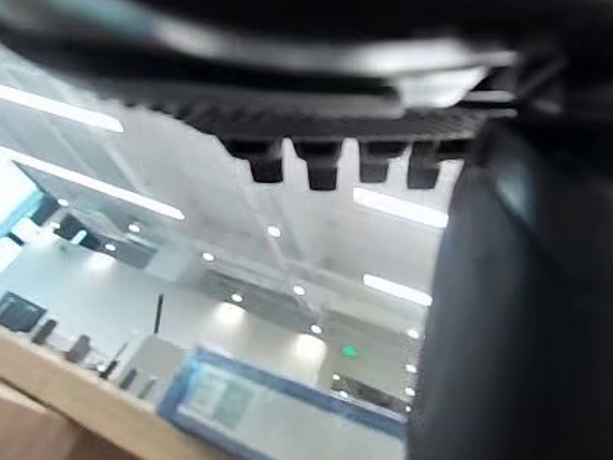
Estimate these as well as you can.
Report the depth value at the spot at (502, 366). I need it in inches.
2.1 inches
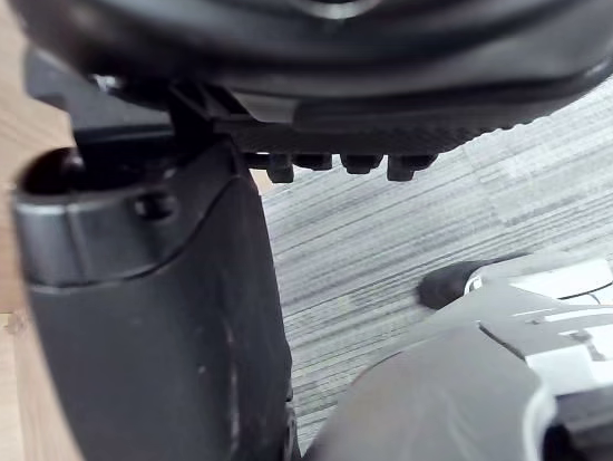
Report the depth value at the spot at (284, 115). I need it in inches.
2.5 inches
